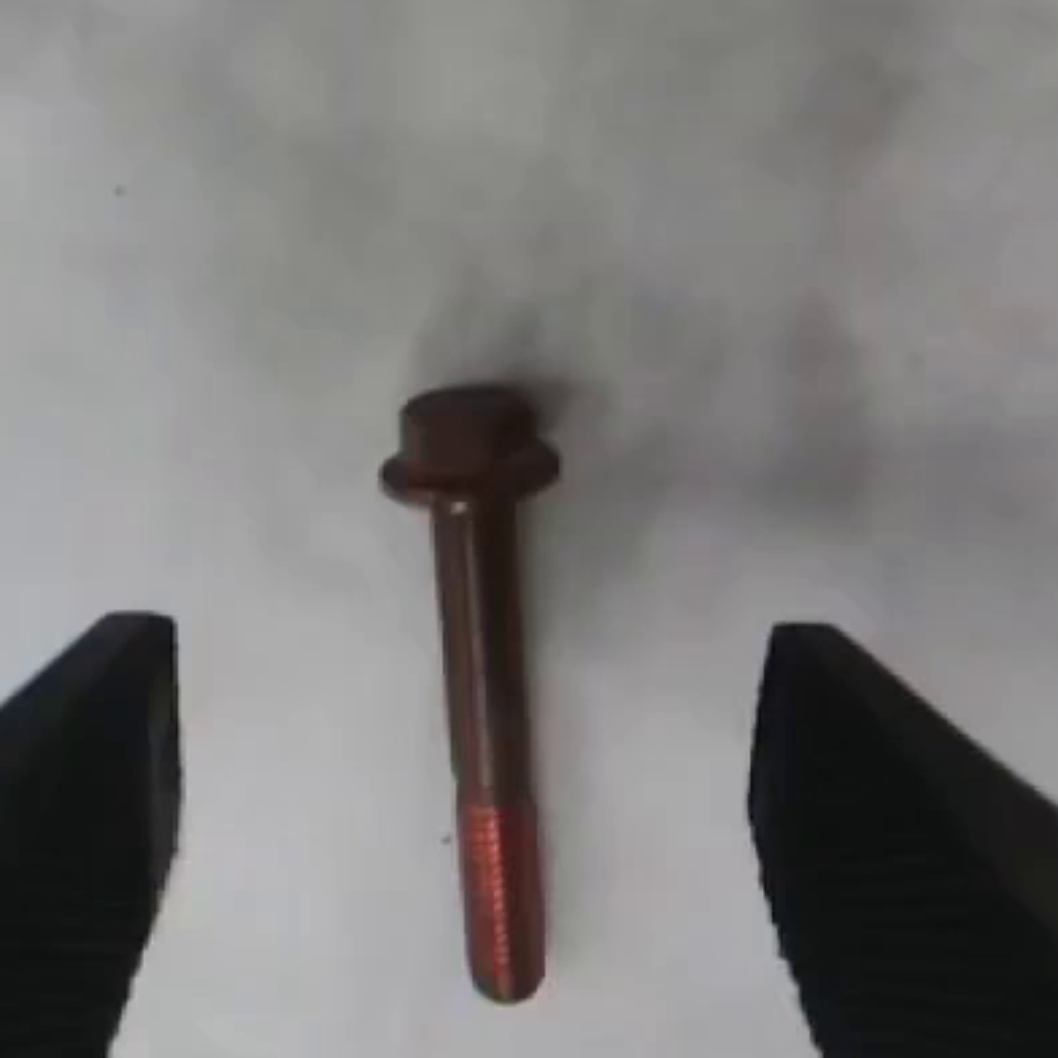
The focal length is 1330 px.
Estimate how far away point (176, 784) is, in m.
0.12
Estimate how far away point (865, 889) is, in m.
0.09
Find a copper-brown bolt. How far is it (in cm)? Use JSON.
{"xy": [470, 457], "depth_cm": 14.9}
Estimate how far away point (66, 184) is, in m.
0.17
